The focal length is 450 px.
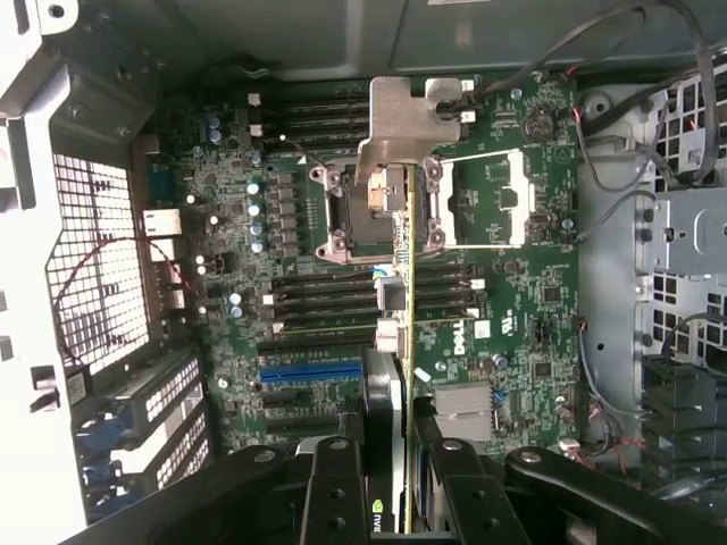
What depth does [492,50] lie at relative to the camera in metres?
0.282

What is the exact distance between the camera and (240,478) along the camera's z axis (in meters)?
0.091

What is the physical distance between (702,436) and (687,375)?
4.0 centimetres

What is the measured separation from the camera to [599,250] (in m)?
0.349

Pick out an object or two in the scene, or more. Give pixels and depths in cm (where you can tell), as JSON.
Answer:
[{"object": "motherboard", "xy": [500, 329], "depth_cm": 33.7}, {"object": "gpu", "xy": [398, 217]}]

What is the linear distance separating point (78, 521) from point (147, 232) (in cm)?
17.1

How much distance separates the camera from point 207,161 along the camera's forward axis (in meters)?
0.317

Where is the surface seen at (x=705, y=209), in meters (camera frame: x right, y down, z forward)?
(0.194, -0.039, 0.249)

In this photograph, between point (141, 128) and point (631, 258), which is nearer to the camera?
point (141, 128)

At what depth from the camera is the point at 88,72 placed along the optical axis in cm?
19.5

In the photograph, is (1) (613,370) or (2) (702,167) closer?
(2) (702,167)

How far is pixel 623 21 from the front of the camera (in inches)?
9.48

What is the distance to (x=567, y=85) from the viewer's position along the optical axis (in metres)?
0.317

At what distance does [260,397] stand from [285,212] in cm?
14.1

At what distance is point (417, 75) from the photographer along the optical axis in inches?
12.30

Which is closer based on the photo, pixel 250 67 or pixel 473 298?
pixel 250 67

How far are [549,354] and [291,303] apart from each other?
0.653 ft

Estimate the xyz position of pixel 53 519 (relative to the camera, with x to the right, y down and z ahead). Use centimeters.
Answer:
(-13.0, 10.2, 18.7)
